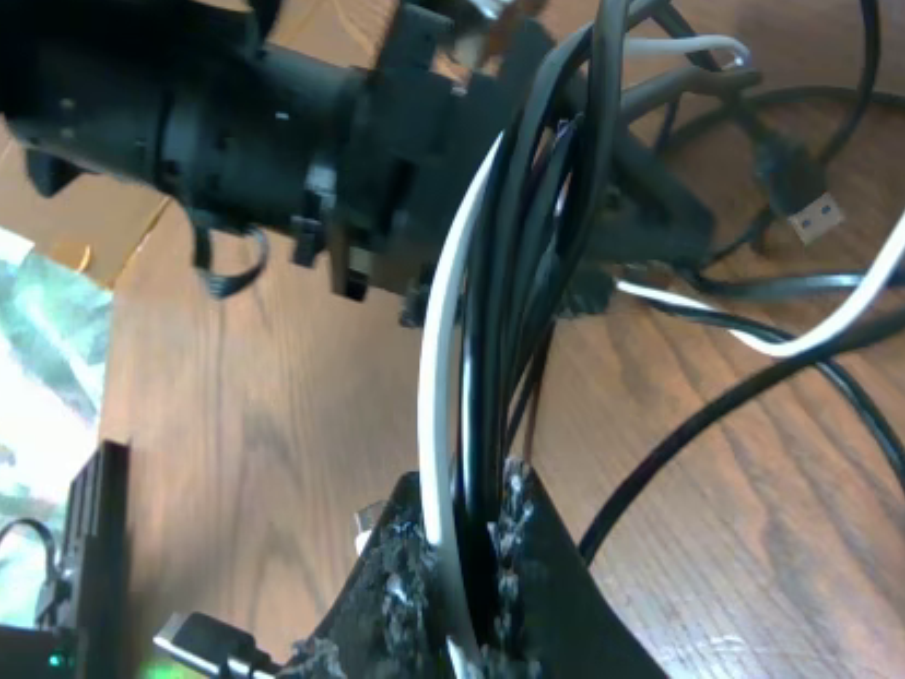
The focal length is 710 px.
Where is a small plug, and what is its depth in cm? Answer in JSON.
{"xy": [788, 169], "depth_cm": 25.7}
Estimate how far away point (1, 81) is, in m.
0.193
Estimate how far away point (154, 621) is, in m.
0.454
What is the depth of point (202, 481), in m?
0.494
